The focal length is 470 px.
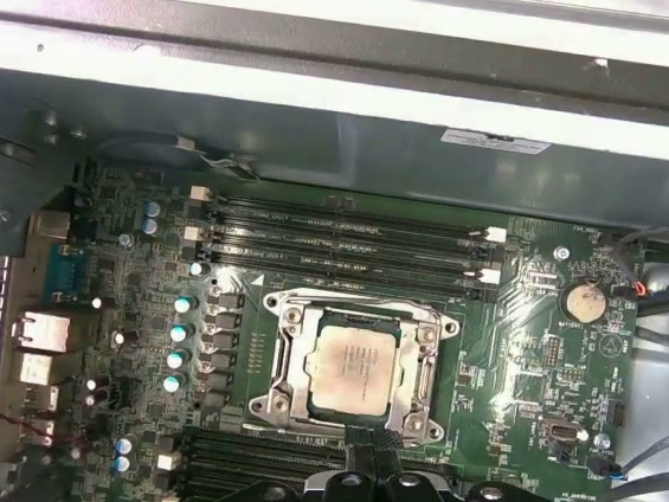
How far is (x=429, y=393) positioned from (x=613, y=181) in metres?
0.14

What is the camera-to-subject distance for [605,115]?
98 mm

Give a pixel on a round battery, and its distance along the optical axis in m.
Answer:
[583, 298], 0.240 m

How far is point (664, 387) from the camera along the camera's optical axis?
256mm

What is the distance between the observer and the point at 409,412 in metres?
0.24

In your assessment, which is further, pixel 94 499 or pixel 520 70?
pixel 94 499

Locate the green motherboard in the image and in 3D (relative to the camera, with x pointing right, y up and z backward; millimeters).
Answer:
[535, 368], at (107, -63, -245)

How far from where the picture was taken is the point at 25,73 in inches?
4.19

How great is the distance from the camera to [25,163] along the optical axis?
18.2 cm

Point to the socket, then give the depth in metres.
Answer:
[288, 378], 0.244 metres

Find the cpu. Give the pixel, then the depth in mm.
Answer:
[353,366], 240 mm

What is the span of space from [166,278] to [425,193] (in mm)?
144

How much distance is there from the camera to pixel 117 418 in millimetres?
252

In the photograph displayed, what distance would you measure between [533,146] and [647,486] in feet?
0.57

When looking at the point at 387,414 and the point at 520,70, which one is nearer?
the point at 520,70

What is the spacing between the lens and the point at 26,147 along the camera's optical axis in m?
0.18

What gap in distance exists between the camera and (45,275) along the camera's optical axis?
0.24m

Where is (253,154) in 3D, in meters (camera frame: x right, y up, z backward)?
(-0.036, 0.043, -0.212)

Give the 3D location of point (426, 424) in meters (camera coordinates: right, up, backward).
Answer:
(0.049, -0.091, -0.241)

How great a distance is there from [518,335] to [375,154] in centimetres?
13.4

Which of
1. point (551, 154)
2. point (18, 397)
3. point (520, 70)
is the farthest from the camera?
point (18, 397)
